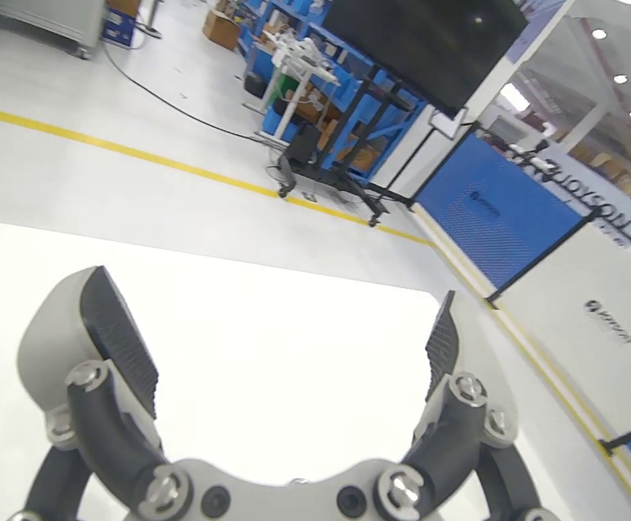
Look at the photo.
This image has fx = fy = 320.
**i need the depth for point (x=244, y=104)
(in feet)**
11.6 ft

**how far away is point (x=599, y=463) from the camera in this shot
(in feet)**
7.8 ft

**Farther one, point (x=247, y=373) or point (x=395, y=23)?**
point (x=395, y=23)

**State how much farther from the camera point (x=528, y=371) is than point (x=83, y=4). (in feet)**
2.4 ft

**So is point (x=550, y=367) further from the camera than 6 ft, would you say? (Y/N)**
Y

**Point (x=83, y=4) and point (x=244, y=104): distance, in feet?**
5.6 ft

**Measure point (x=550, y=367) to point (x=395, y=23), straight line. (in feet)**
10.1 ft

